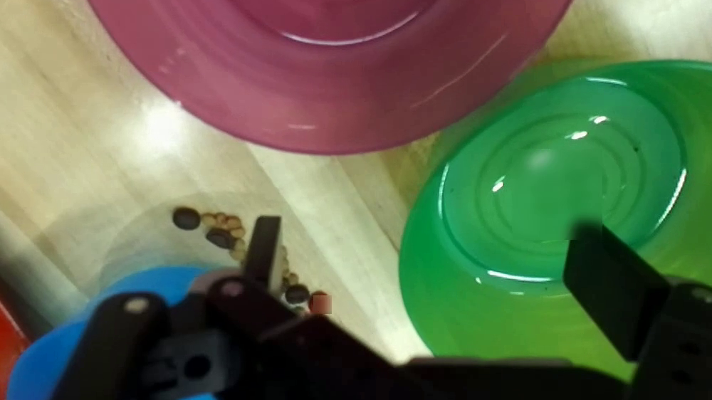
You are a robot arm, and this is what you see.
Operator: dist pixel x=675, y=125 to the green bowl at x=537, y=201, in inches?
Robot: about 2.0 inches
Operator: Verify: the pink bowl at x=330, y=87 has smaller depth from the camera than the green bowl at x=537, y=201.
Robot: yes
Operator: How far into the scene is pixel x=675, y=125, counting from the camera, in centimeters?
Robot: about 17.7 centimeters
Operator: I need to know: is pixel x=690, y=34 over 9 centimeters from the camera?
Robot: yes
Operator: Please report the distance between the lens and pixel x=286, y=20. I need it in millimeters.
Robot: about 163 millimeters
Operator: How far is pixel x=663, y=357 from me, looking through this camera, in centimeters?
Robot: about 9.1 centimeters
